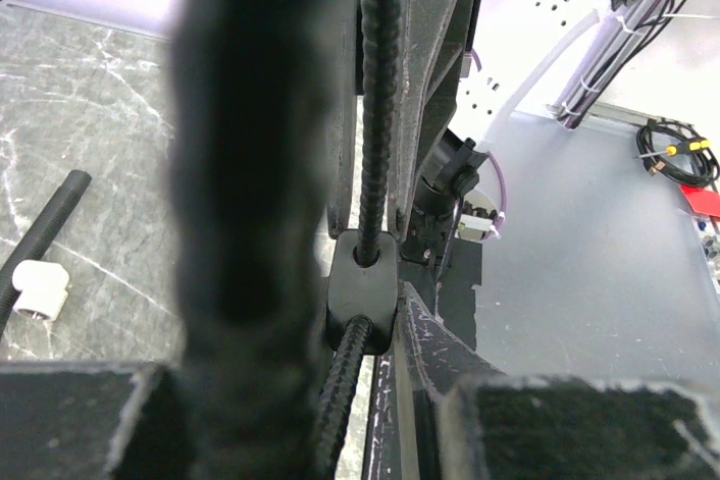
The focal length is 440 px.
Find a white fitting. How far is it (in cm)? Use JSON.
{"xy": [39, 278], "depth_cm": 44.7}
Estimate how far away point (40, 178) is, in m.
0.541
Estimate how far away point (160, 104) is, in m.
0.641
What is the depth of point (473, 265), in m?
0.595
